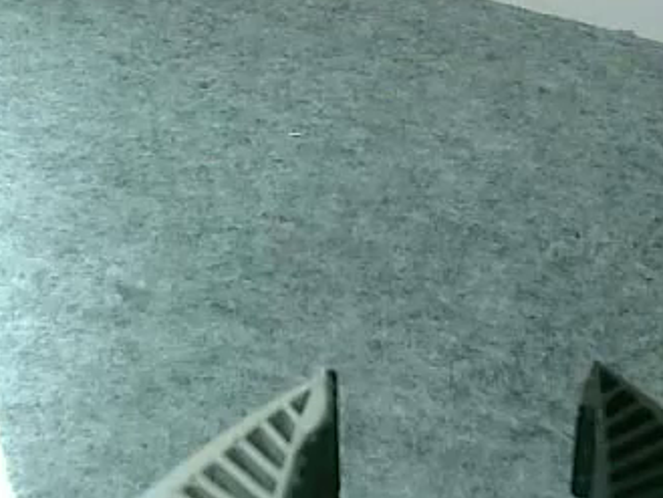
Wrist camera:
For this image, determine the depth of the spot at pixel 400,285. Reply in plain English. It's roughly 311 millimeters from the lens.
Could you check which is nearer to the camera, the spot at pixel 627,434 or the spot at pixel 291,140? Reply in plain English. The spot at pixel 627,434 is nearer the lens.
Let me know the depth of the spot at pixel 198,244. Reply in plain English. Depth: 320 millimeters.
how far behind the spot at pixel 575,265, depth-wise, is the spot at pixel 571,7? Reply in plain English. Something like 141 millimeters.
what is distance of the spot at pixel 73,335 to the camera
Reply in plain English. Somewhere near 286 millimeters.
